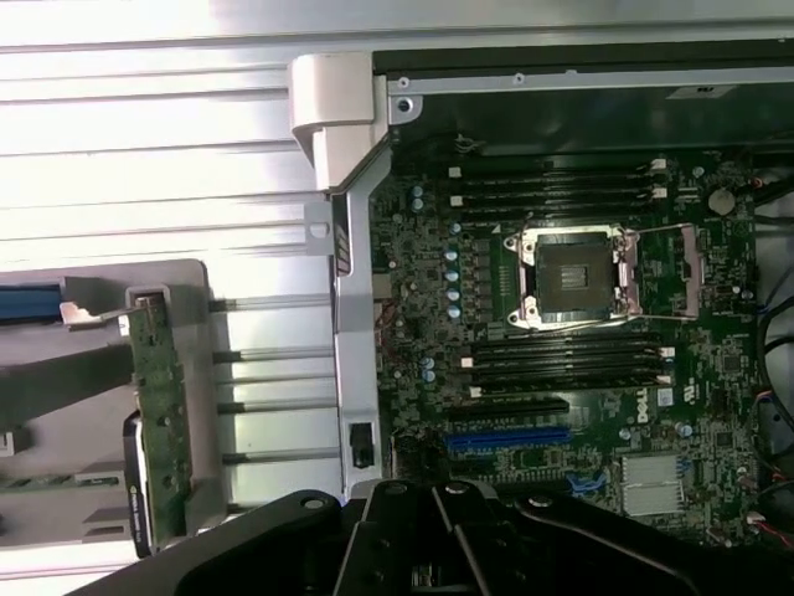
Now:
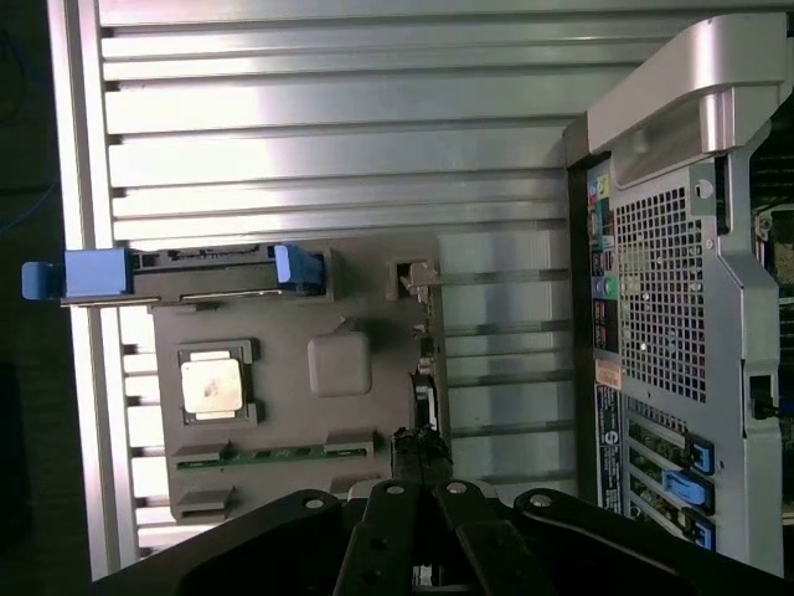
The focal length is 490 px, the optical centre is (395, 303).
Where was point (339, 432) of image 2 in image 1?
[104, 459]
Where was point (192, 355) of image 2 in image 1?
out of view
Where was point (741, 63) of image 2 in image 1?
[329, 102]
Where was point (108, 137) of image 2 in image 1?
out of view
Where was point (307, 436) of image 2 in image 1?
[72, 463]
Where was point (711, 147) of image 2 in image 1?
[318, 186]
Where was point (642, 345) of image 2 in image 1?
hidden
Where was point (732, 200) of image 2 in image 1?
[351, 240]
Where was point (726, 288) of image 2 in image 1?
[336, 331]
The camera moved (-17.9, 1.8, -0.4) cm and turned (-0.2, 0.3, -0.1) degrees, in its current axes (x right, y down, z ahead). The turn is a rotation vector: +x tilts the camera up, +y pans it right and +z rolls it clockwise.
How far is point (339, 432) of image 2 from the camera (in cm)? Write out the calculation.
In image 1: (104, 459)
Lens distortion: small
Corrected for the turn = (104, 459) rotated by (0.2, -0.3, 0.1) degrees = (101, 457)
Disparity in x = 101 - 339 = -238 px
Pixels from centre = 101 - 395 = -294 px
Depth = (focal length * move right - pixels from centre * move ahead) / disparity = (490 * (-17.9) - (-294) * (-0.4)) / (-238) = (-8771 - 117.6) / (-238) = -8888.6 / (-238) = 37.3 cm
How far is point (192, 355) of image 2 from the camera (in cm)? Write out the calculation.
In image 1: out of view, so can't triangulate
Depth by eye: about 35.4 cm
